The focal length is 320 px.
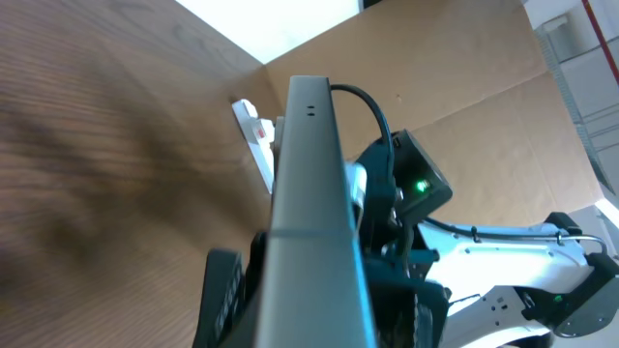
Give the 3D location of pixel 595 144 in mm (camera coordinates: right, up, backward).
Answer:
(2320, 246, -2548)

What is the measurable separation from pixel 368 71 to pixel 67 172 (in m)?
0.889

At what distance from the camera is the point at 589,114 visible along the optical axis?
2544 millimetres

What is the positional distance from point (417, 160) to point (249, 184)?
1.337 feet

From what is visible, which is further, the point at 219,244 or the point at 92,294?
the point at 219,244

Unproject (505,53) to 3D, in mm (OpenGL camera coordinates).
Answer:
(557, 349, -898)

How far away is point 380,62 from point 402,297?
92.4 centimetres

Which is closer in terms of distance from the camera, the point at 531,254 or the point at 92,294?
the point at 92,294

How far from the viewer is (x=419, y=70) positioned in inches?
37.61

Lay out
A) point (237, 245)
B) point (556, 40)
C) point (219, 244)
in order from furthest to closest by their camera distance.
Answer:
1. point (556, 40)
2. point (237, 245)
3. point (219, 244)

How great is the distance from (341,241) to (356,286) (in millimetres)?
11

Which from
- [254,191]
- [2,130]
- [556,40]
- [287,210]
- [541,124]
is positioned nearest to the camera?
[287,210]

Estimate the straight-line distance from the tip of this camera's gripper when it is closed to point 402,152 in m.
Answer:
0.173

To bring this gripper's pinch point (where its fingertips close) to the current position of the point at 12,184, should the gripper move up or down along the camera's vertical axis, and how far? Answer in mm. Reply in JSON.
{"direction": "up", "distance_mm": 27}

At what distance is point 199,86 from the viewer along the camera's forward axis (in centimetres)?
56.2

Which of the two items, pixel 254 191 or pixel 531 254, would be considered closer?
pixel 531 254

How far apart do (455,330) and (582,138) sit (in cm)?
301.5

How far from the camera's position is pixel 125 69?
1.258 ft

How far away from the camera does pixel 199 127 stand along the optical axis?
0.503m

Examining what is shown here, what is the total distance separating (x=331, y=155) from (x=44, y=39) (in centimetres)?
34.5

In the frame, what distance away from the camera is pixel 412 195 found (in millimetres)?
241

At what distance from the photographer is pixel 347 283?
62 millimetres

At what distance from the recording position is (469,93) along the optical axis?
3.036 ft

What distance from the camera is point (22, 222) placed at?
0.215 m

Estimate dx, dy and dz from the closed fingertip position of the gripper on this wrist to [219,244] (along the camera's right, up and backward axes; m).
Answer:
(-0.124, -0.060, -0.327)

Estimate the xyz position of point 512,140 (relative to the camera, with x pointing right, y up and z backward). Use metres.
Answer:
(0.581, 0.098, -0.906)

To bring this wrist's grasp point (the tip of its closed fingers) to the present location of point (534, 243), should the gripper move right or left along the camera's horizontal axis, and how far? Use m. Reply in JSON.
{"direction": "right", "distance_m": 0.228}
